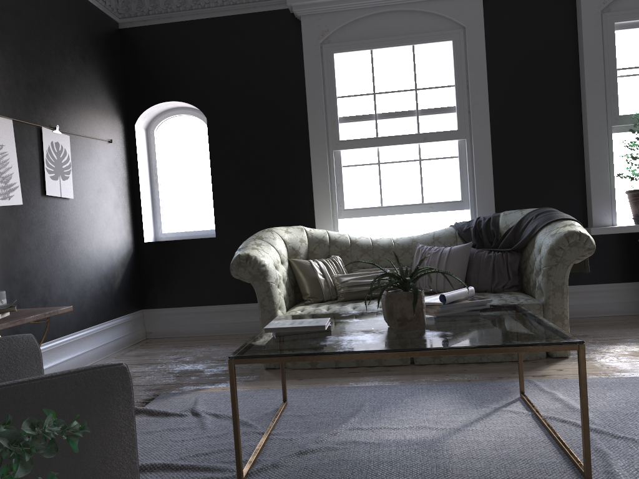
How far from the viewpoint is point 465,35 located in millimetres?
5610

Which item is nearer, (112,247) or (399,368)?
(399,368)

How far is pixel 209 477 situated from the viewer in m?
2.47

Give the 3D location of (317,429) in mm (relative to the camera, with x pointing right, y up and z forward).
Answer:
(-8, -964, 2979)

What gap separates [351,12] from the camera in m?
5.69

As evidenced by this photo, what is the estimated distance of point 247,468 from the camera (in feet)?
8.16

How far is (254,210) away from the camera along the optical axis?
6.04 metres

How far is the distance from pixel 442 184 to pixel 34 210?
12.5ft

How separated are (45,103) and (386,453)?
4.01 metres

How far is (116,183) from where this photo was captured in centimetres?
584

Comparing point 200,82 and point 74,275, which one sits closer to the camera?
point 74,275

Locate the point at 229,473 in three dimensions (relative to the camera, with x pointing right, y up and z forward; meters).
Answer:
(-0.40, -1.01, 2.50)

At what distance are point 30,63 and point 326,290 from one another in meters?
3.07

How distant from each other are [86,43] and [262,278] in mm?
3086

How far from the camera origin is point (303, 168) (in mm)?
5960

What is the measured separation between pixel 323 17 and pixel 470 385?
13.2 ft

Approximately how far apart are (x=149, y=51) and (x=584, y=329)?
5304mm

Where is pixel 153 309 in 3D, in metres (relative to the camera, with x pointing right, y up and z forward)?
(-1.86, -0.66, 6.22)

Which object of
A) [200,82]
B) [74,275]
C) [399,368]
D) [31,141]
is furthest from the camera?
[200,82]

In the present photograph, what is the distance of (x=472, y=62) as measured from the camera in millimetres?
5570

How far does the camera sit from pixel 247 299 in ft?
20.0

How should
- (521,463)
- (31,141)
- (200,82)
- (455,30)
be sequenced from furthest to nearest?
1. (200,82)
2. (455,30)
3. (31,141)
4. (521,463)

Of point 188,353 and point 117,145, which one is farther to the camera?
point 117,145
